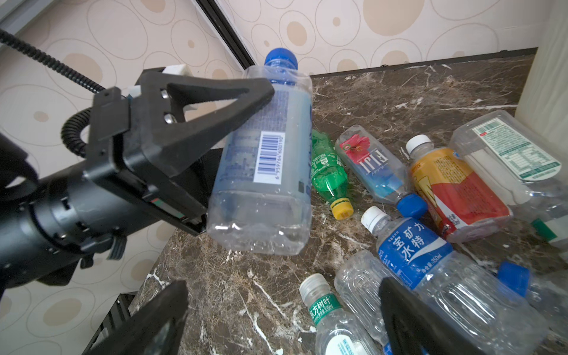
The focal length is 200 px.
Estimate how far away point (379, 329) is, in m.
0.195
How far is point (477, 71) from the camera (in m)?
0.328
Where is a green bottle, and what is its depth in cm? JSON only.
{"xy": [330, 182], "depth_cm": 30.9}
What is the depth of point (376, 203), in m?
0.311
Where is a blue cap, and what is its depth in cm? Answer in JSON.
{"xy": [413, 207], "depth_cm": 24.4}
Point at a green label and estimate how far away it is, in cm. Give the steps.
Location: (328, 303)
Edge pixels: (311, 316), (336, 298)
Span in pixels = √((336 − 311)² + (316 − 298)²) = 31 px
Real span ≈ 3.7 cm
Depth = focal length × real span / span in pixels = 200 × 3.7 / 31 = 23.9 cm
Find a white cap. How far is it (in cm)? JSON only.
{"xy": [421, 138], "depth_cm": 27.9}
